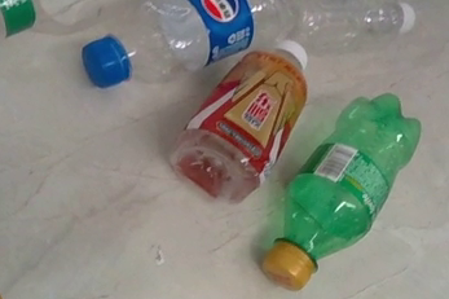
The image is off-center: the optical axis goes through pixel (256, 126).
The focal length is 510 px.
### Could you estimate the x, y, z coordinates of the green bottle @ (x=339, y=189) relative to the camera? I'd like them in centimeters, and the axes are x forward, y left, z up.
32.4, -5.3, -4.1

